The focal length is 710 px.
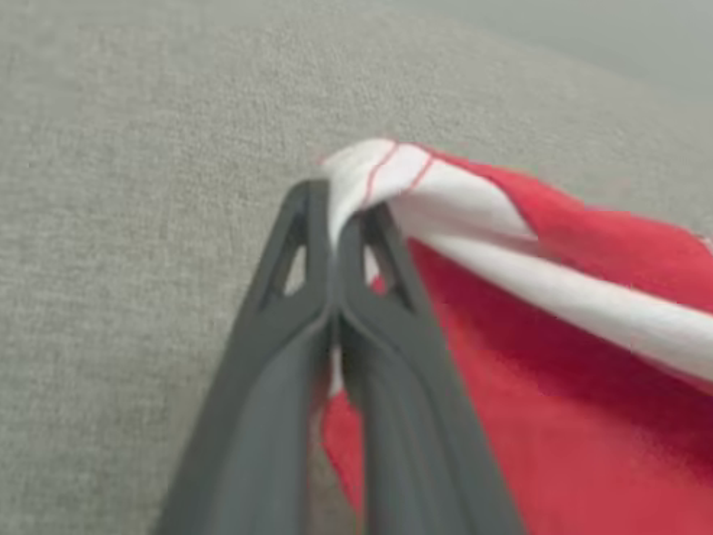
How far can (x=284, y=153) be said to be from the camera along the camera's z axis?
226mm

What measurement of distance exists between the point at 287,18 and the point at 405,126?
3.02 inches

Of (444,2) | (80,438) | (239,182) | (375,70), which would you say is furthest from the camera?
(444,2)

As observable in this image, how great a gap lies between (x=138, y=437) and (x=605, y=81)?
1.069 feet

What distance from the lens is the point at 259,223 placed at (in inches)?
7.95

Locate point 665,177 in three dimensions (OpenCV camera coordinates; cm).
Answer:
(14.2, -4.1, 32.2)

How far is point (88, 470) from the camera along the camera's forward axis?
0.145m

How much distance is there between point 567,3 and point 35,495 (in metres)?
0.714

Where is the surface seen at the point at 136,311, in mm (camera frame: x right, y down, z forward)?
(-52, 10, 170)

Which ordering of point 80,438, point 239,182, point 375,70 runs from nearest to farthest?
point 80,438, point 239,182, point 375,70

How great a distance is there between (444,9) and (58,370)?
0.631 metres

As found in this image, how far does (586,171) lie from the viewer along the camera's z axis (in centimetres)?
29.5

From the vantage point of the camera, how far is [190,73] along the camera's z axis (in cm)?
23.7

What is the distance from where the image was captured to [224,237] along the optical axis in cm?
19.3

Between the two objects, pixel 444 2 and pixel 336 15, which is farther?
pixel 444 2

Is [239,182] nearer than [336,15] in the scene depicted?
Yes

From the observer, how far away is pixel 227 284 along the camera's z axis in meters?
0.185

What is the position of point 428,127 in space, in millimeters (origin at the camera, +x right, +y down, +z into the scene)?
(28, -54, 269)

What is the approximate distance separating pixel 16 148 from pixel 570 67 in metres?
0.296

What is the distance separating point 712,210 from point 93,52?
267mm

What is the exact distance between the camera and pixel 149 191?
0.635 feet

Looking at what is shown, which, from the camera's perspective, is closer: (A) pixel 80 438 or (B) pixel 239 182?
(A) pixel 80 438

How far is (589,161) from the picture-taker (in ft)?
0.995
